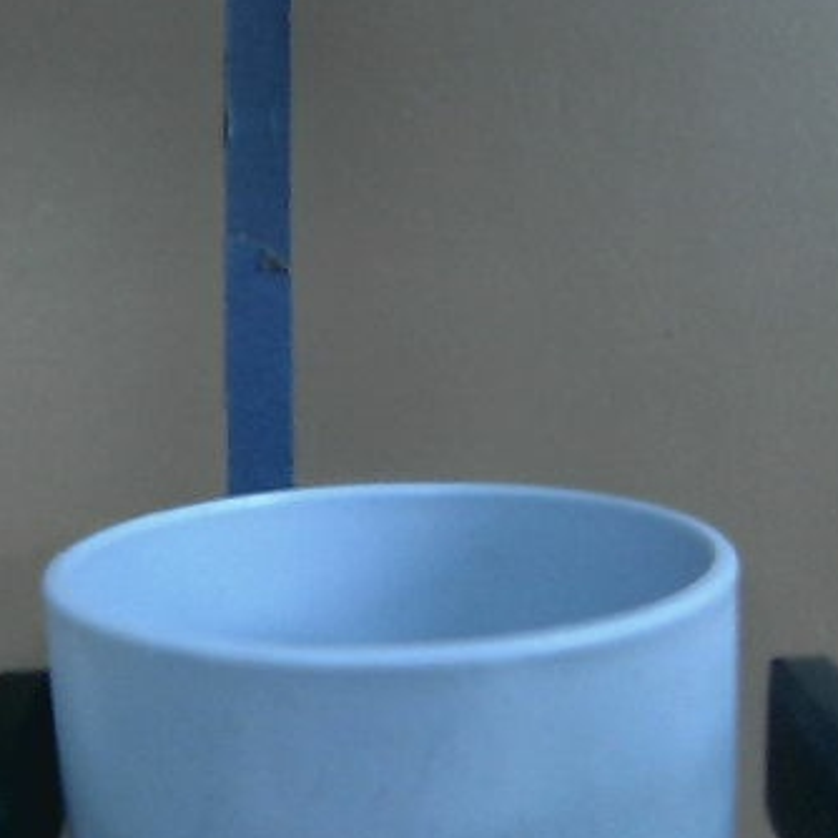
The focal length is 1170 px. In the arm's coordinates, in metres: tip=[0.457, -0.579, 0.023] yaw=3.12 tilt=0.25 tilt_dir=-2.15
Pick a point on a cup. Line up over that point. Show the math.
Cup: at (390, 698)
Spot straight below the gripper: (405, 692)
Error right in the image ≈ -0.010 m
Error up in the image ≈ 0.011 m
Image right, in the arm's axes = (cos(yaw), sin(yaw)) = (cos(3.12), sin(3.12)) = (-1.000, 0.022)
Image up, in the arm's axes = (-sin(yaw), cos(yaw)) = (-0.022, -1.000)
Move = error right · image right + error up · image up = -0.010 · (-1.000, 0.022) + 0.011 · (-0.022, -1.000) = (0.010, -0.011) m
Goal = tip + move = (0.457, -0.579) + (0.010, -0.011) = (0.467, -0.590) m
Length of the move = √(0.010² + (-0.011)²) = 0.015 m
Lined up already (within 0.02 m)? 0.015 < 0.02, so yes
